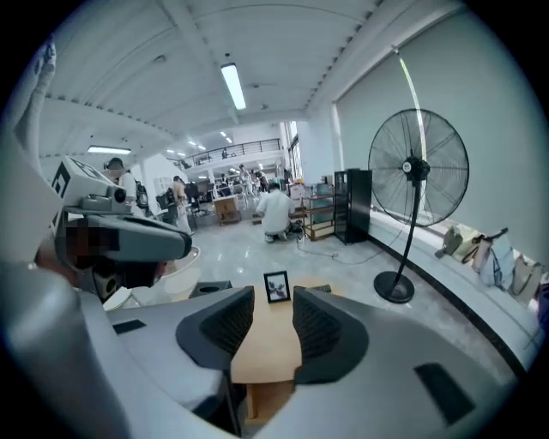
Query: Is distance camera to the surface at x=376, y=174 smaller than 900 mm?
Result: no
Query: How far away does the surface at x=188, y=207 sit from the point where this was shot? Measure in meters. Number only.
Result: 3.562
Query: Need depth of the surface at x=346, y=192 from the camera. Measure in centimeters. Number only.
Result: 159.8
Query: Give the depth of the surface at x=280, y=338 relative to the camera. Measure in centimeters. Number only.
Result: 40.5
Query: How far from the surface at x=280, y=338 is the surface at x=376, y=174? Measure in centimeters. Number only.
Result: 230.5
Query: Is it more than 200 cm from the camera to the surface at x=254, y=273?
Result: no
